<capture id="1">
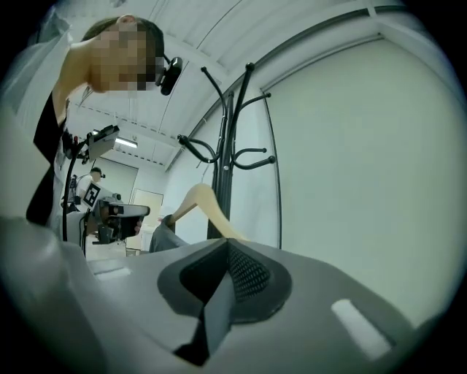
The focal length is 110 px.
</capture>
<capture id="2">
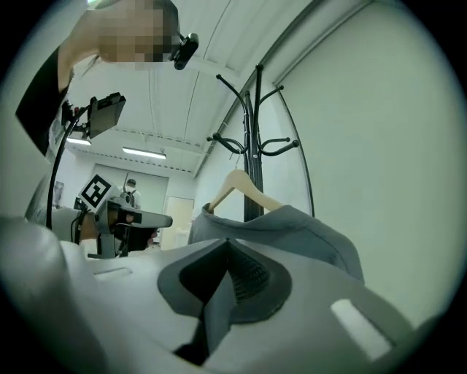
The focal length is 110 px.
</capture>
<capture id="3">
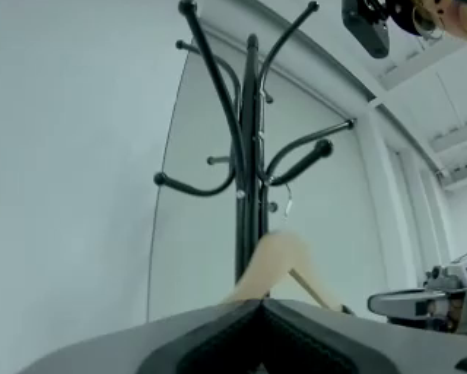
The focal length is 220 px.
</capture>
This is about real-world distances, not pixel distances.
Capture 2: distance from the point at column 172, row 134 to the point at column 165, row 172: 2401 millimetres
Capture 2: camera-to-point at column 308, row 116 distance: 650 millimetres
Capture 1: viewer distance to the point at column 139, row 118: 1743 millimetres
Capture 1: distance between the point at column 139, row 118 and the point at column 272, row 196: 2963 millimetres
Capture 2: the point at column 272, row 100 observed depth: 820 millimetres
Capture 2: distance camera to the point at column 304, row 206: 561 millimetres
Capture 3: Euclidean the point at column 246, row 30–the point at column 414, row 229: 2499 millimetres
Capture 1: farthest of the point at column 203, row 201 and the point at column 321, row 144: The point at column 321, row 144
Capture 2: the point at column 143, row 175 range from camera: 3863 millimetres
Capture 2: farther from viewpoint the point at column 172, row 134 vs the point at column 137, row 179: The point at column 137, row 179
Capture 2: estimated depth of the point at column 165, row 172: 4235 millimetres
